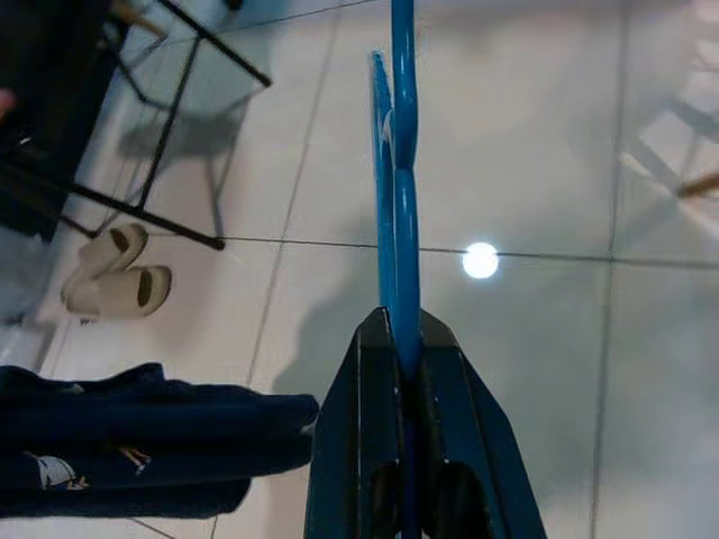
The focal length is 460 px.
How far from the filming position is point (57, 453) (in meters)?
0.355

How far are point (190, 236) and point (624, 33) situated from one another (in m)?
0.969

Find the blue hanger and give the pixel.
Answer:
(396, 191)

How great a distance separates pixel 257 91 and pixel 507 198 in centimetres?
75.2

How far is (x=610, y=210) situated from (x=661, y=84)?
9.63 inches

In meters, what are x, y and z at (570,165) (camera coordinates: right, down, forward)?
(0.370, -0.170, 0.796)

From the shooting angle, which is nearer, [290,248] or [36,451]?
[36,451]

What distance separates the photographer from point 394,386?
7.3 cm

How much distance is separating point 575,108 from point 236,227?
2.554 feet

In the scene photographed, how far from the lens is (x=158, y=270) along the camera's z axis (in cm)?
115.6

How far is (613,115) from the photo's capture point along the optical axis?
79.2cm

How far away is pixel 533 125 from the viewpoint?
83.9 cm

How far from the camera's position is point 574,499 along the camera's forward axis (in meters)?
0.654

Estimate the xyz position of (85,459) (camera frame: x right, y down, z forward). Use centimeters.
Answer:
(-22.2, 16.0, 36.5)

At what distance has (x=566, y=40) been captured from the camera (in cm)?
85.6

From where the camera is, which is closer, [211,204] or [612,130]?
[612,130]

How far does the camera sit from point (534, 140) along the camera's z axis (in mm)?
831

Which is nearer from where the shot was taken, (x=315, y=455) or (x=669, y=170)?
(x=315, y=455)
